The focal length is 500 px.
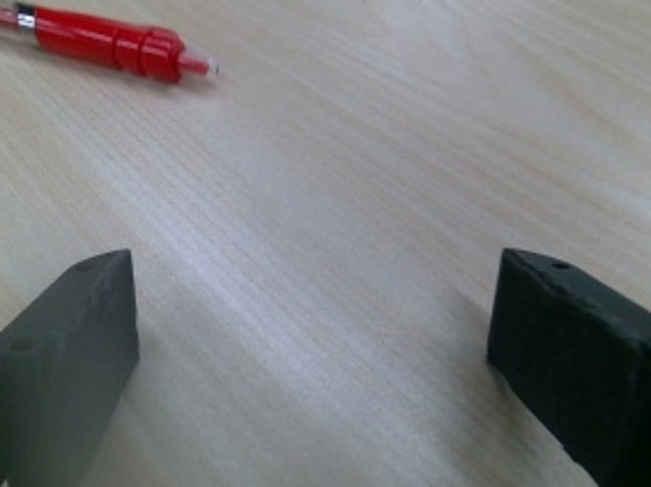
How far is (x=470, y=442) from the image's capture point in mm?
99

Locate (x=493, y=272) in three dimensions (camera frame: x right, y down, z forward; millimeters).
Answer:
(38, 7, 119)

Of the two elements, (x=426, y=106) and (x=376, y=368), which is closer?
(x=376, y=368)

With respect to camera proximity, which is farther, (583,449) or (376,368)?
(376,368)

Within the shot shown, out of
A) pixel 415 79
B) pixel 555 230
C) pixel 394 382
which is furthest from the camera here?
pixel 415 79

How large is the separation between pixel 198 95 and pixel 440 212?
0.241ft

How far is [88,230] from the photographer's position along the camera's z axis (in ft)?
0.374

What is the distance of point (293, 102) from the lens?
14.1cm

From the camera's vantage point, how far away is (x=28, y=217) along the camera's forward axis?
0.114 meters

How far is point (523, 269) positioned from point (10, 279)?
0.105 m

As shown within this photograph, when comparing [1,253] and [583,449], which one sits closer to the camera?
[583,449]

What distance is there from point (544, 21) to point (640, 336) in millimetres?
135

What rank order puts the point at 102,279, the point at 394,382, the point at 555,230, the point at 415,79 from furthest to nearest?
the point at 415,79
the point at 555,230
the point at 394,382
the point at 102,279

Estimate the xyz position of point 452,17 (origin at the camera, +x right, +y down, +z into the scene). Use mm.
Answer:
(40, -73, 167)

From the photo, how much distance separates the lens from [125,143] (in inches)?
5.05

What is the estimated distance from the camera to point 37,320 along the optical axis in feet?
0.201

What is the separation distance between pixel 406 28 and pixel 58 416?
0.148 meters

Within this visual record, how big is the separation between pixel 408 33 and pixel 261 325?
10.7cm

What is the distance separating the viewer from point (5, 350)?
5.5 cm

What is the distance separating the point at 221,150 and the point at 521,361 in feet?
0.282

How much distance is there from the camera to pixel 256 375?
3.98 inches

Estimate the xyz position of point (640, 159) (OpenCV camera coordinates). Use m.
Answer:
(0.083, -0.022, 0.142)

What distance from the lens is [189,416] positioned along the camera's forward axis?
0.313 ft
